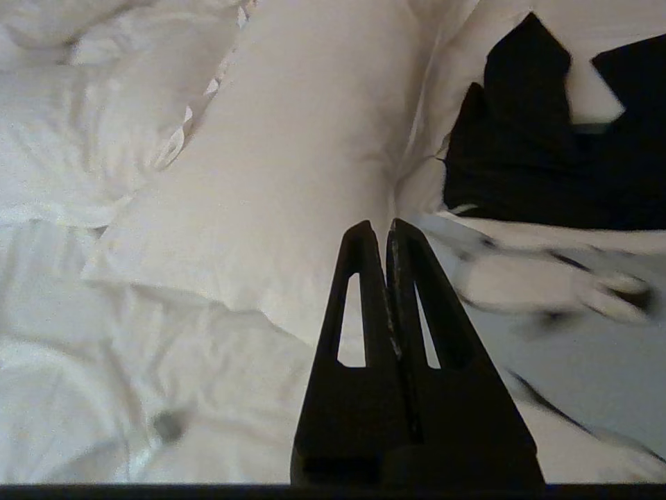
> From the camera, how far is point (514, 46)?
~28.3 inches
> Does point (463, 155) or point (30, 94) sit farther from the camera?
Point (30, 94)
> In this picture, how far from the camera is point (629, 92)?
~24.6 inches
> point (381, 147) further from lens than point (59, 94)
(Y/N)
N
